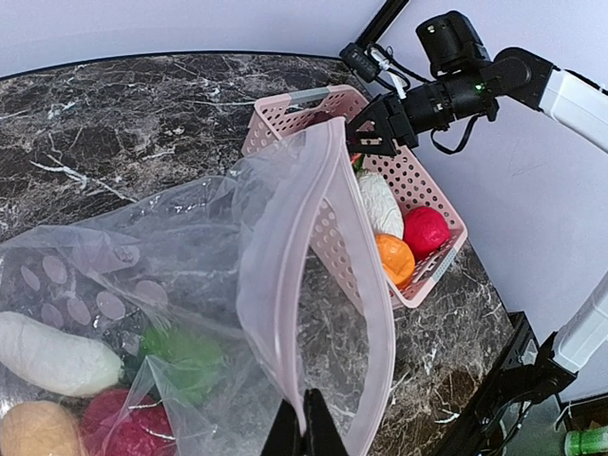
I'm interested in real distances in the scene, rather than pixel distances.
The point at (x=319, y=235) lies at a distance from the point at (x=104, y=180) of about 25.4 cm.
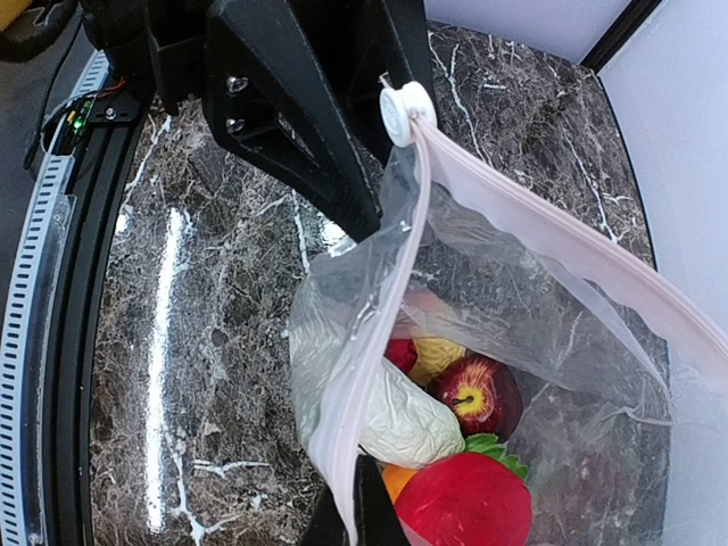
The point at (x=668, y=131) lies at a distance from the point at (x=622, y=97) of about 13.1 cm.
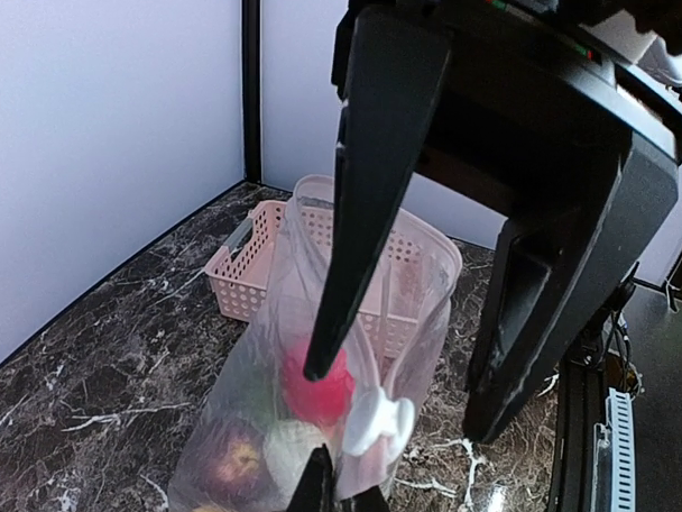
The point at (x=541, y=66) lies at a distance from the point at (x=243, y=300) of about 46.1 cm.
